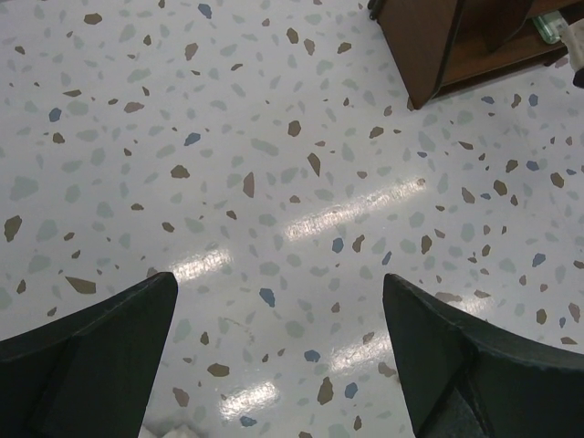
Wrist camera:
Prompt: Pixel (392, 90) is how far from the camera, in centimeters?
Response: Its depth is about 40.5 cm.

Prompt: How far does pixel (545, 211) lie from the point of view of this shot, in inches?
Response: That's 15.7 in.

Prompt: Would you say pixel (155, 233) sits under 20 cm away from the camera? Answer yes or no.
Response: no

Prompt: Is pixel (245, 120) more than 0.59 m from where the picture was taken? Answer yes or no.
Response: no

